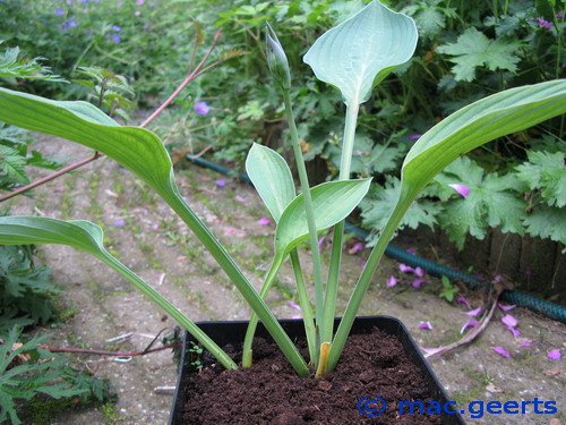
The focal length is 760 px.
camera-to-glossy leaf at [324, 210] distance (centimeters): 38.6
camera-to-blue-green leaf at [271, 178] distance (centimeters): 41.2
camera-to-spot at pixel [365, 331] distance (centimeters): 39.7
